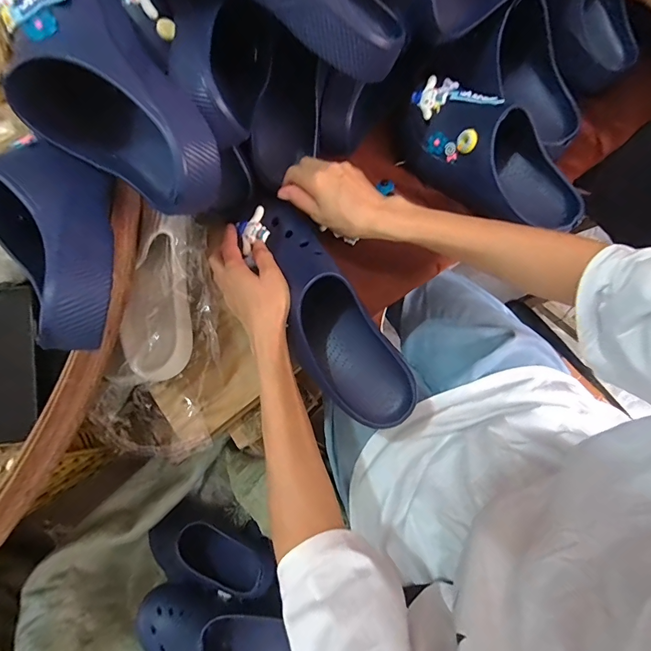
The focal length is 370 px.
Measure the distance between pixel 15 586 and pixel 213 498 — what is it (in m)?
0.657

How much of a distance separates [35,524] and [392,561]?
111.4 centimetres

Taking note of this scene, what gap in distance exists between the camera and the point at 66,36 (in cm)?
28.7

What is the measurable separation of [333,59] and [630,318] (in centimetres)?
34.5

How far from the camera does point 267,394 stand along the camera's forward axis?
344mm

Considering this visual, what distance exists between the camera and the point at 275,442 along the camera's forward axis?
1.084 ft

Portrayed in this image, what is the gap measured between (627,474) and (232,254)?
0.405m

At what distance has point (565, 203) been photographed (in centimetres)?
45.1

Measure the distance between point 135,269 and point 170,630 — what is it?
607mm

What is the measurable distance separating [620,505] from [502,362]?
0.898ft

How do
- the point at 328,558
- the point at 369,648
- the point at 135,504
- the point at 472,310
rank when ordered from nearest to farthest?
the point at 369,648, the point at 328,558, the point at 472,310, the point at 135,504

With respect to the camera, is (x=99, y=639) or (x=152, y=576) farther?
(x=152, y=576)

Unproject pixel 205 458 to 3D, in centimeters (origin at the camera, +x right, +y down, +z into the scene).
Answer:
(-21.6, 23.8, 66.5)

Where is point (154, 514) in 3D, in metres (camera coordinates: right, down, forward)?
(-0.327, 0.360, 0.708)

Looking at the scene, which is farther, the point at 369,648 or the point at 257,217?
the point at 257,217

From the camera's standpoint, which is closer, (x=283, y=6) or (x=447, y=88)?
(x=283, y=6)

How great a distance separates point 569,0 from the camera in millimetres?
464

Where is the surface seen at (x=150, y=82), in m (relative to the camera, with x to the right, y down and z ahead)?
(-0.138, -0.192, 0.293)

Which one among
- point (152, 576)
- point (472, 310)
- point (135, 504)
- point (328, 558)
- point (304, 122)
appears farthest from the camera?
point (152, 576)

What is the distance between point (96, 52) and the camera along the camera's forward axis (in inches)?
11.27

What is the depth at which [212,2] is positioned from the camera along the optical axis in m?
0.349

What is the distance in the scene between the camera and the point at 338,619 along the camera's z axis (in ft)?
0.842

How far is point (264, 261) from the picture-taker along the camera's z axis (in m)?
0.399
